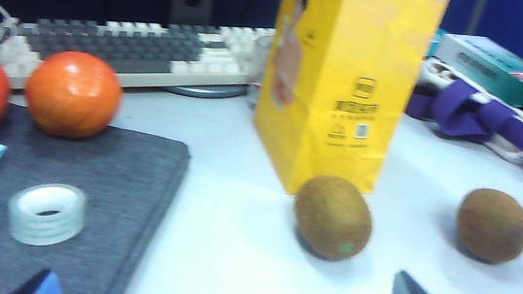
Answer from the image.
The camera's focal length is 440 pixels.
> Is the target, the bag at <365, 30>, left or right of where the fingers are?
right
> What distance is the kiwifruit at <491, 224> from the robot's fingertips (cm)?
34.5 centimeters
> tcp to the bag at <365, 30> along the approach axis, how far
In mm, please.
285 millimeters
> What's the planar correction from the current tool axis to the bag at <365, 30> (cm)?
8.9 centimeters right and 4.8 centimeters down
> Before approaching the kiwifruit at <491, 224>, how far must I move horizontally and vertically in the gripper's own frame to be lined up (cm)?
19.5 centimeters right and 19.1 centimeters down
